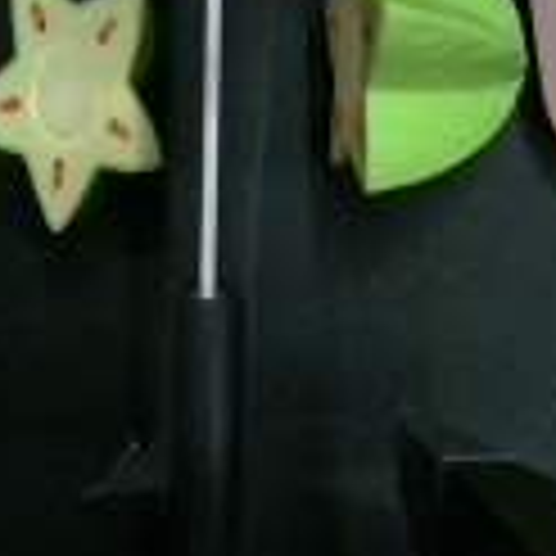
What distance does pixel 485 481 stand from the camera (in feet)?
0.352

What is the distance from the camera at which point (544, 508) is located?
9.7cm

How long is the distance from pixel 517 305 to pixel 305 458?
0.064 metres

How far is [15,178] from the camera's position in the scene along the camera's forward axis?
0.204 metres

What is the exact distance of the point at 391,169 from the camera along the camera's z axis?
0.164 metres

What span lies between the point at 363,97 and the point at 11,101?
8.5cm

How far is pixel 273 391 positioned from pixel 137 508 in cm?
9.3

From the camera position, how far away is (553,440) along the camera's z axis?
0.187 meters

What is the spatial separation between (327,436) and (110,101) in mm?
86

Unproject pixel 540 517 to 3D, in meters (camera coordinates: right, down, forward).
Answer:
(0.036, 0.024, 0.095)

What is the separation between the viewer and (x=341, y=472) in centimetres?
19.2

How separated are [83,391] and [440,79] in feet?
0.375

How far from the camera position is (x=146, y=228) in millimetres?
200

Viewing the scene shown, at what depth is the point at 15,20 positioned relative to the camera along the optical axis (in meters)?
0.176

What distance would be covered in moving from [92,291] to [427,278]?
0.093m

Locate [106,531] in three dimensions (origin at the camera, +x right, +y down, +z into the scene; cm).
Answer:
(-2.4, 2.7, 9.7)

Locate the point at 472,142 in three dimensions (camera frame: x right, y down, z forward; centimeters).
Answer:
(4.6, -2.4, 17.2)

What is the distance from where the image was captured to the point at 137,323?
0.653 ft
